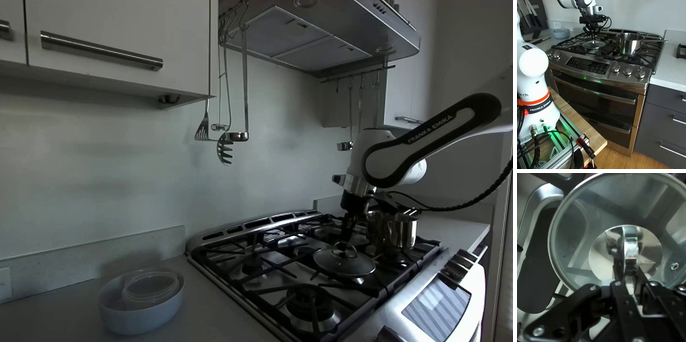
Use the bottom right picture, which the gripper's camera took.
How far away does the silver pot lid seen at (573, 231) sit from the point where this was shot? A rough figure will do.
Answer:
around 7 in
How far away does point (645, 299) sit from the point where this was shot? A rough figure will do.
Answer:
around 5 in
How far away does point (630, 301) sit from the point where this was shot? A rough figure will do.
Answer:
around 4 in
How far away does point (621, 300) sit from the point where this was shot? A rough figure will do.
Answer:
around 4 in
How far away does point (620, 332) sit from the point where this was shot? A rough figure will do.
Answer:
around 3 in
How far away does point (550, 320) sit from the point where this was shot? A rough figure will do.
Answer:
around 3 in
